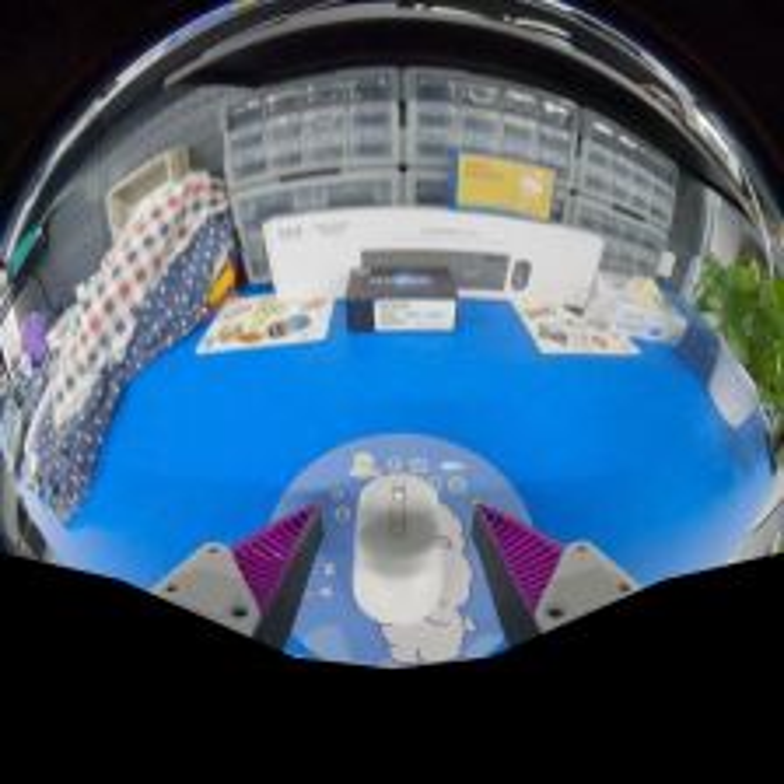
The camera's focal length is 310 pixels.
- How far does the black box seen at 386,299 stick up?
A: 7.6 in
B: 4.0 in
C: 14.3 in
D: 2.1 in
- D
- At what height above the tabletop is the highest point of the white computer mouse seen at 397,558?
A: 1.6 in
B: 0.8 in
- A
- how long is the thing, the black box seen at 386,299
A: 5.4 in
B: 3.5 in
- A
